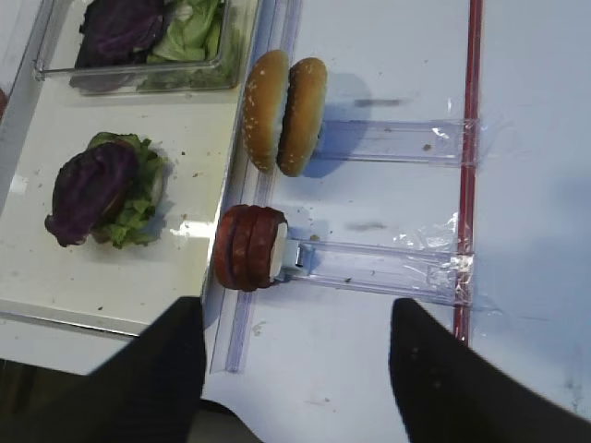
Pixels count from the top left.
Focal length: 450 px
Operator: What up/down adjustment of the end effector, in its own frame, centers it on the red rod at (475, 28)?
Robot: up 2.9 in
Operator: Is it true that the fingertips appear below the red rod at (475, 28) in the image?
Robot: yes
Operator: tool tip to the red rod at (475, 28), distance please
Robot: about 14.3 in
